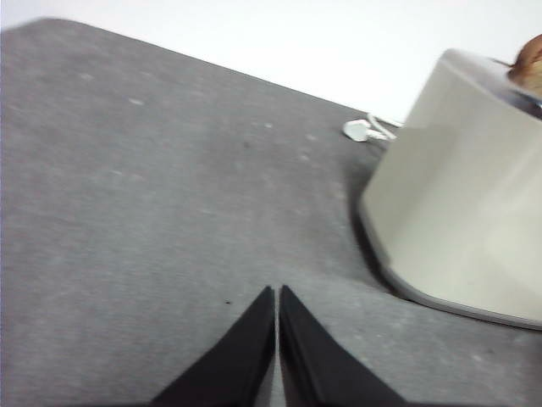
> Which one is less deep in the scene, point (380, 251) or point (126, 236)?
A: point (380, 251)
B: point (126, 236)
B
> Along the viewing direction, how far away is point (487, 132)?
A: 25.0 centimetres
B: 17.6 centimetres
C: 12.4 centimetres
A
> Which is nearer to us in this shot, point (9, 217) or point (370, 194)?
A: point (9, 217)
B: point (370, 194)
A
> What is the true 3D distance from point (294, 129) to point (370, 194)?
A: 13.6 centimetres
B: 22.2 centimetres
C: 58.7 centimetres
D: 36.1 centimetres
B
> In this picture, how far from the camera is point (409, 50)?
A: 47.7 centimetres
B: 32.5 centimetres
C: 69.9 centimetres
C
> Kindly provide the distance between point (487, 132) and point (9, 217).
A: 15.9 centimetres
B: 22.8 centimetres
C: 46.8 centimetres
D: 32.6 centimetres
D
